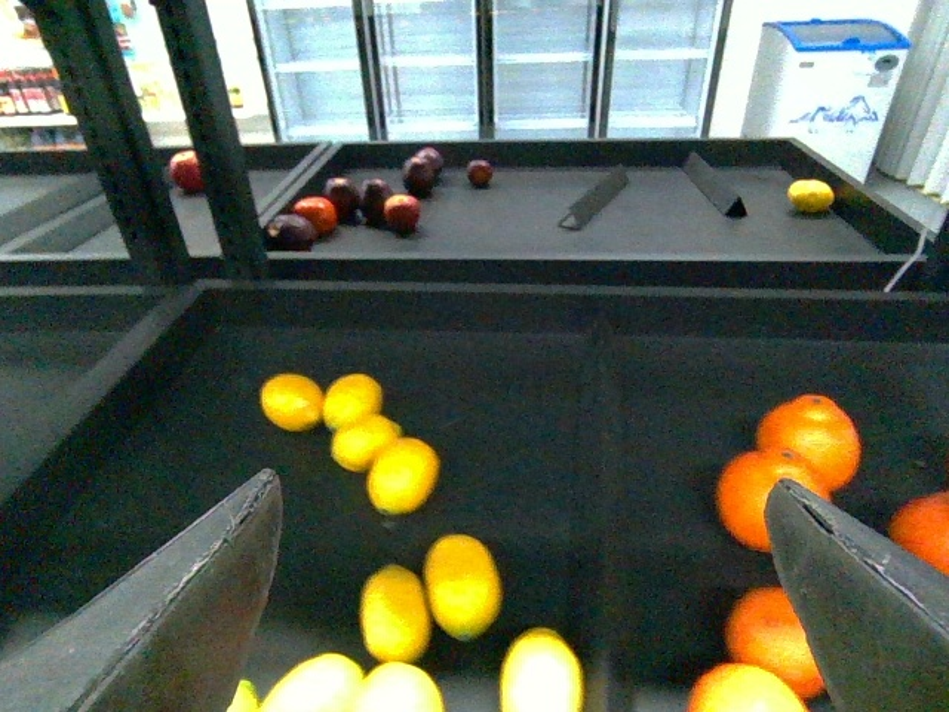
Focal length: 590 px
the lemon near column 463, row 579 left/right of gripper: Left.
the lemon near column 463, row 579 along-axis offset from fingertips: 25.9 centimeters.
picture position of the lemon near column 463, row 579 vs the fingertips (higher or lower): Lower.
